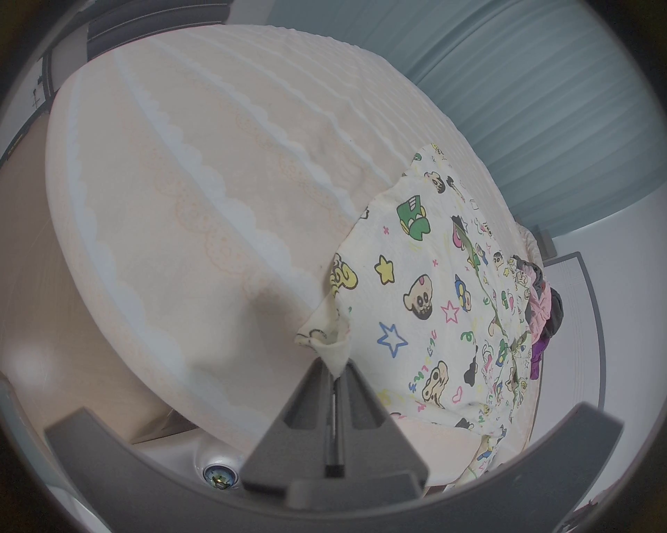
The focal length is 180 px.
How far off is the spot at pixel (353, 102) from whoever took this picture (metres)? 0.211
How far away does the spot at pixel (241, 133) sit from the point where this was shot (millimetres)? 110
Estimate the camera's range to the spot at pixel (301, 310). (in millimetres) 96
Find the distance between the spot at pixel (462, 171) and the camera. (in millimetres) 393
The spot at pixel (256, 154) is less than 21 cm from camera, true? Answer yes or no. yes
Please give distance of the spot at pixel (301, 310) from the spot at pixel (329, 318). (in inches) 0.6
